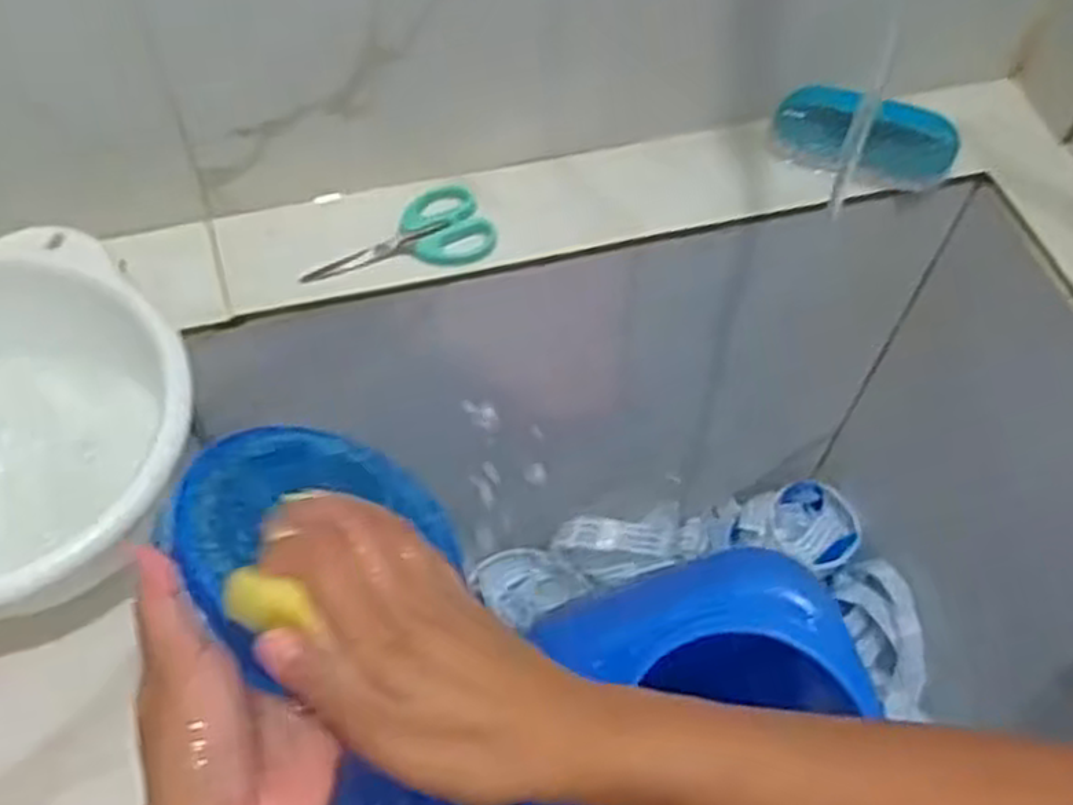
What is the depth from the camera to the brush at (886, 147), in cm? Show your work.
Edges: (774, 113), (957, 158)
Actual span across the line of sight ≈ 12.9 cm
Span in the image = √((957 − 774)² + (158 − 113)²) = 188 px
Focal length ≈ 990 px
Distance from the camera = focal length × actual span / span in the image = 990 × 12.9 / 188 = 67.9 cm
